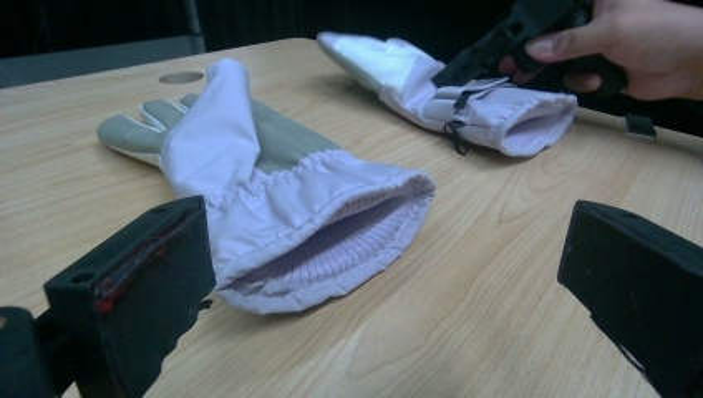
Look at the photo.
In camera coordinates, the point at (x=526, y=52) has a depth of 27.7 cm.
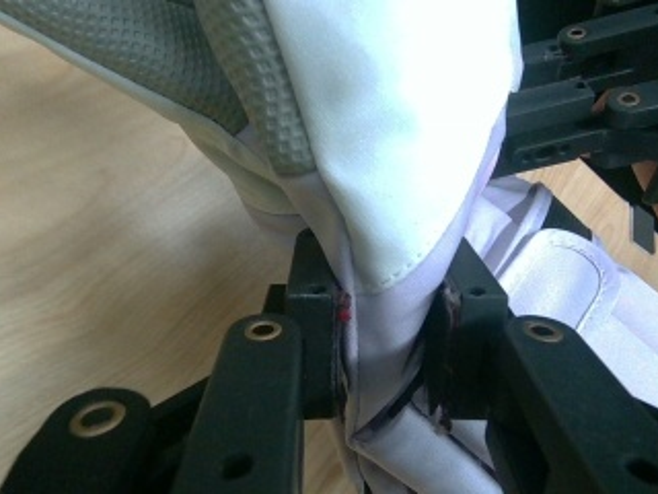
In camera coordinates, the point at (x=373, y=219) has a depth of 7.1 cm.
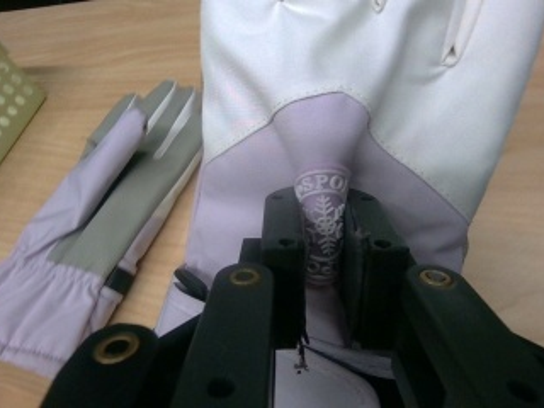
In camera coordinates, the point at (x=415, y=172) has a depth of 10.2 cm.
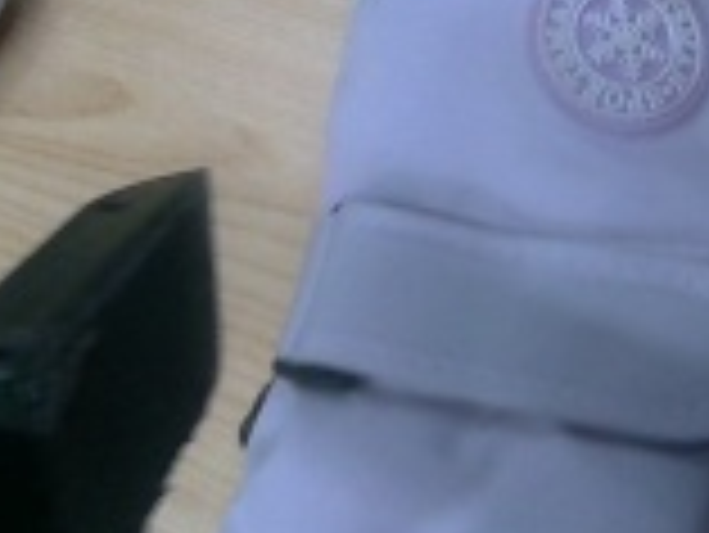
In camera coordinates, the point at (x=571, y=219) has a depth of 14.3 cm.
